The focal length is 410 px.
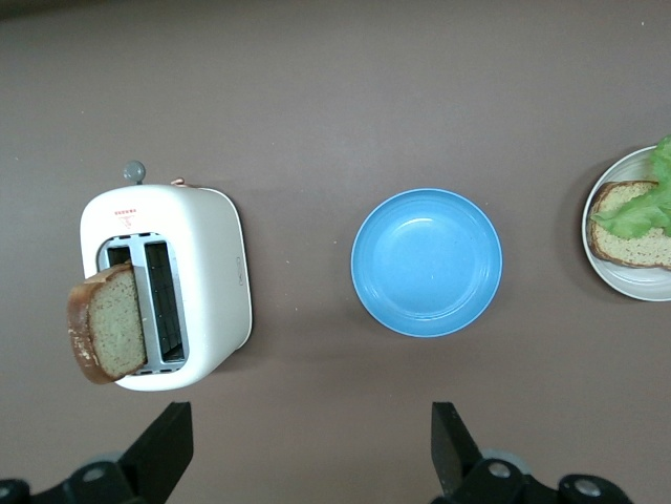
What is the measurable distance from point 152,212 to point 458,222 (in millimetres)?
371

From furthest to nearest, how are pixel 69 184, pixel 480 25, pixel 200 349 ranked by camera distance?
pixel 69 184 > pixel 480 25 > pixel 200 349

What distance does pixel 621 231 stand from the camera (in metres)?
0.512

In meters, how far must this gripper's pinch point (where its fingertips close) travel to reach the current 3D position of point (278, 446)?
0.494

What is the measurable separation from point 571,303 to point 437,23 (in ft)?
1.358

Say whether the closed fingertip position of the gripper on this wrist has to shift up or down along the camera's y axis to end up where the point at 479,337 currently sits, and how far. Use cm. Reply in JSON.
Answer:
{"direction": "down", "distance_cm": 5.0}

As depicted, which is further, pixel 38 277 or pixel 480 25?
pixel 38 277

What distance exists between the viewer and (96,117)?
0.570m

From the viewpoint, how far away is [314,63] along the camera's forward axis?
54.1 cm

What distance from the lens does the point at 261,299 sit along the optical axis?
0.579m

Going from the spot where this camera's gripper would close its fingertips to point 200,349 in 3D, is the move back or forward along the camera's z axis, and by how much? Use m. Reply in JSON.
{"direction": "forward", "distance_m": 0.261}

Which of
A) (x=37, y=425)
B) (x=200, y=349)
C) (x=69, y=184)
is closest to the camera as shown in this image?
(x=200, y=349)

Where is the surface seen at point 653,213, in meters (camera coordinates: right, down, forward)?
(0.392, -0.053, 0.501)

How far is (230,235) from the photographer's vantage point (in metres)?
0.513

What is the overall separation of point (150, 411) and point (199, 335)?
0.904ft

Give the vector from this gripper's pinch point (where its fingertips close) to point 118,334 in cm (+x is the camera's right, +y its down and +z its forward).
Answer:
(-20.4, 1.4, 22.9)

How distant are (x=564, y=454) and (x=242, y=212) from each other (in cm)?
56.7

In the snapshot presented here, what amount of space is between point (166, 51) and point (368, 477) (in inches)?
26.31

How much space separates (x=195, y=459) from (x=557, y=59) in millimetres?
757

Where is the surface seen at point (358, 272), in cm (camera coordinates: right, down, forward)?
(2.6, 2.2, 54.9)

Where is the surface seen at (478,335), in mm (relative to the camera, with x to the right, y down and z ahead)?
(194, 110, 562)

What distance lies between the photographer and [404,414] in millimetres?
580

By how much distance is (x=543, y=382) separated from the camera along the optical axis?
56.2 cm

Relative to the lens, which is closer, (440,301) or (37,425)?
(440,301)

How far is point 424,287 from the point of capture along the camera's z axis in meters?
0.554

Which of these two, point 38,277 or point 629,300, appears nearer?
point 629,300

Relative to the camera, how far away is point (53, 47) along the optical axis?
22.22 inches
